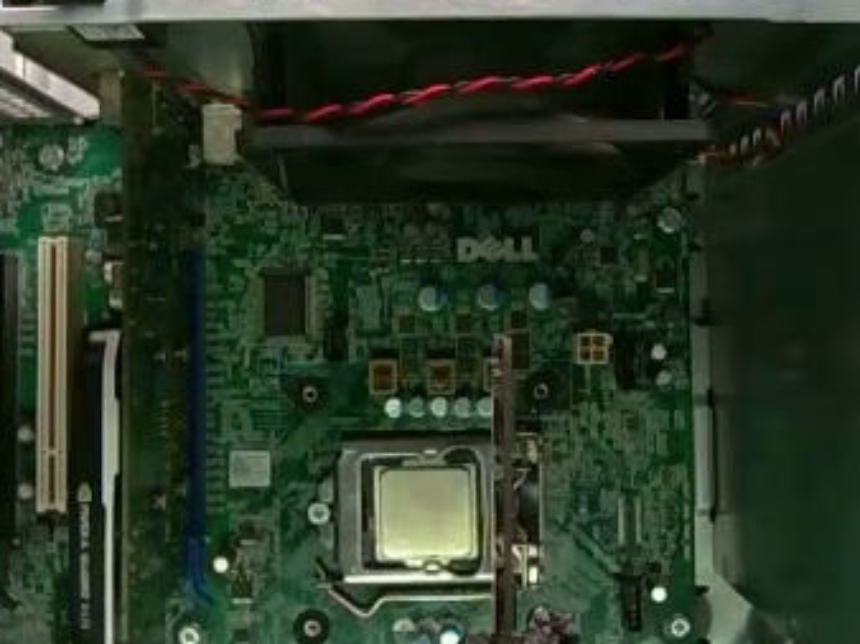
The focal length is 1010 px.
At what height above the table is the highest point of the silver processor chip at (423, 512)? about 0.6 in
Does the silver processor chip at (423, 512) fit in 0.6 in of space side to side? nope
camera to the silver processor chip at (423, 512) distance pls about 12.7 in
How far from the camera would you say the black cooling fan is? about 7.4 in
